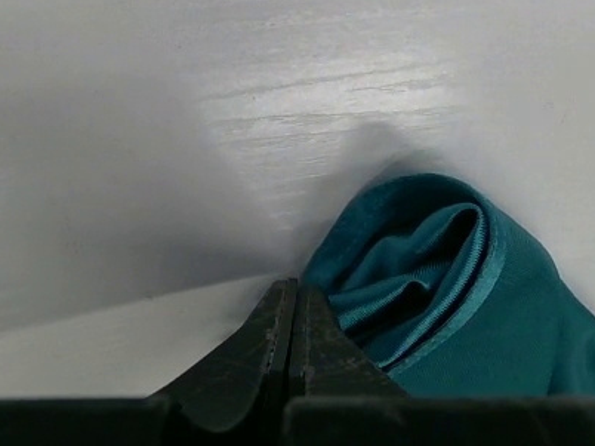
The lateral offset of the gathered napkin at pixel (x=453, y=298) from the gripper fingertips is 38 millimeters right.
